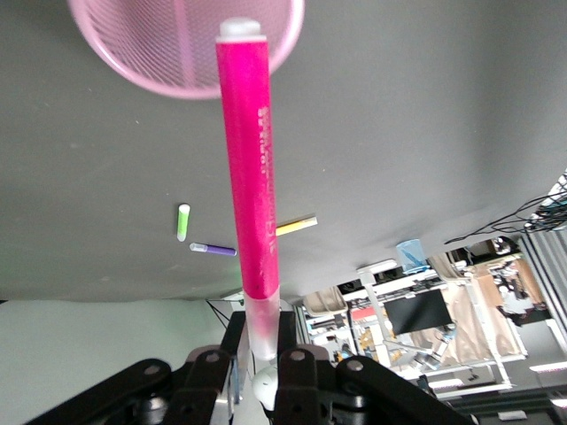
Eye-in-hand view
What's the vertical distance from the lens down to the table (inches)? 8.7 inches
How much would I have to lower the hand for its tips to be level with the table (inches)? 8.6 inches
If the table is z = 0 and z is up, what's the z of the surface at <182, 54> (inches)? 2.8 inches
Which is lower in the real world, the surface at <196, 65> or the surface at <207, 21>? the surface at <207, 21>
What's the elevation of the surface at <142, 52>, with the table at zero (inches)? 3.1 inches
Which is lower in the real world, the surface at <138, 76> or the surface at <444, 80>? the surface at <444, 80>
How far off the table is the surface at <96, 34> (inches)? 4.0 inches
